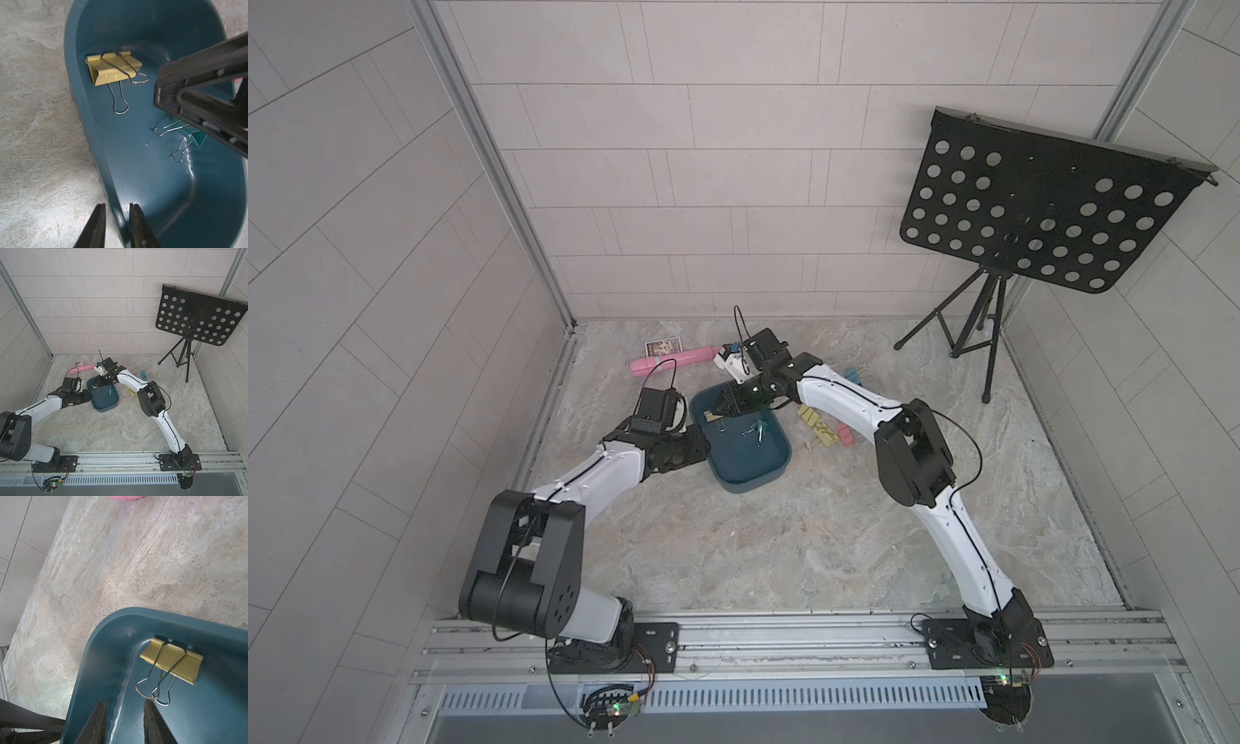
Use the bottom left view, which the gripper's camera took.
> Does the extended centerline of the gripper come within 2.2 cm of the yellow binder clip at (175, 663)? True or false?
false
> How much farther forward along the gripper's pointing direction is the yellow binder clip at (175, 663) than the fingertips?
The yellow binder clip at (175, 663) lies ahead of the gripper tips, along the gripper axis, by 3.6 cm.
